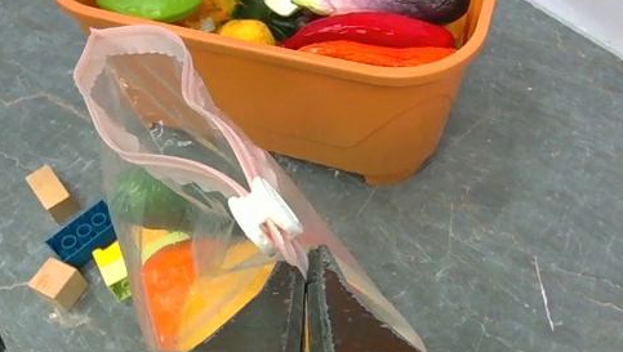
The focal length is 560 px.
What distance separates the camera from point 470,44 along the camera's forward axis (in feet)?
1.37

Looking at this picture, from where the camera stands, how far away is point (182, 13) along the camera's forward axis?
535 mm

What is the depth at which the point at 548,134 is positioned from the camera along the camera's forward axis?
1.926ft

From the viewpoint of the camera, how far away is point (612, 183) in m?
0.55

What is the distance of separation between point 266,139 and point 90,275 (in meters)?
0.20

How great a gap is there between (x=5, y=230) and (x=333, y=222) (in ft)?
1.02

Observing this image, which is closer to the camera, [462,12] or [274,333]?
[274,333]

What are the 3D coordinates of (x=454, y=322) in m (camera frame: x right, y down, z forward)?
(0.120, 0.123, 0.462)

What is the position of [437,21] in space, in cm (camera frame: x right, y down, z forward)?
(11.8, -14.4, 52.3)

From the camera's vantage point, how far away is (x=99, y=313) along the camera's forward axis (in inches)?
18.64

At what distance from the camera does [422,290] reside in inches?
18.95

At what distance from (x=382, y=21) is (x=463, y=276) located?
0.24m

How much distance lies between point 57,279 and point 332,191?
257 millimetres

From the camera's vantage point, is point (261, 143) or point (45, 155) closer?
point (261, 143)

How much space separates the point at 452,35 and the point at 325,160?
0.16 meters

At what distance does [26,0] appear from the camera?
2.444 feet

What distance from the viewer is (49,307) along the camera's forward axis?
1.568ft

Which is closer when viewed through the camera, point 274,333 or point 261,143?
point 274,333

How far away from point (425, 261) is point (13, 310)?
363 mm

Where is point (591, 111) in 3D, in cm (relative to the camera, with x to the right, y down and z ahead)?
(30.5, -7.0, 60.7)

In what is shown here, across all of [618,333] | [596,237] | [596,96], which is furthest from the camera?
[596,96]

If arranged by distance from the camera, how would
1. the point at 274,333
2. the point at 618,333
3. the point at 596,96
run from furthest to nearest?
the point at 596,96
the point at 618,333
the point at 274,333

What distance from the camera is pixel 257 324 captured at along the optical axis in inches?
3.55
